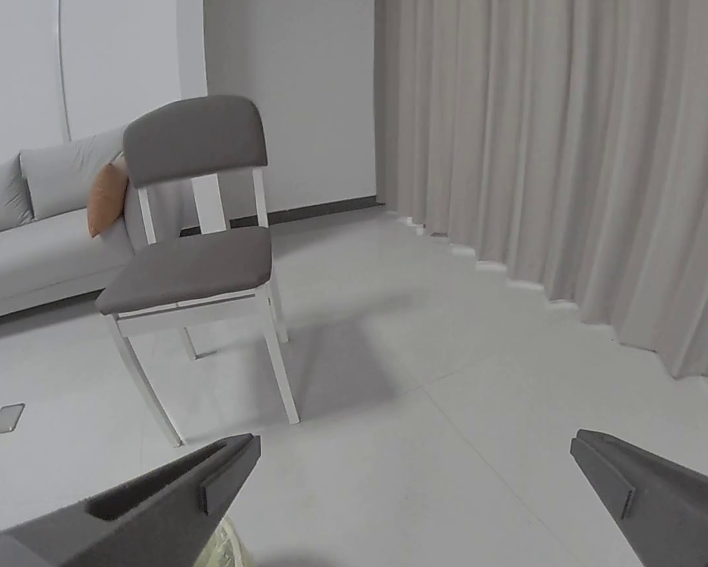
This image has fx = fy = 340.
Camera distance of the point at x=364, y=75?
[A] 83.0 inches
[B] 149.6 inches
[A] 83.0 inches
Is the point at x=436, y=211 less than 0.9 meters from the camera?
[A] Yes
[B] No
[B] No
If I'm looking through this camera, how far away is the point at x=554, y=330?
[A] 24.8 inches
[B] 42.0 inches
[B] 42.0 inches
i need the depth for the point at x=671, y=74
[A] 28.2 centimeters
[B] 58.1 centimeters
[B] 58.1 centimeters
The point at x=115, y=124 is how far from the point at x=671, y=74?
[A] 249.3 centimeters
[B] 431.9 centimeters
[A] 249.3 centimeters
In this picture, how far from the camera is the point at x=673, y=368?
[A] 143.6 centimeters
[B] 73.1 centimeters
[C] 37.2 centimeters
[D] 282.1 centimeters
[B] 73.1 centimeters
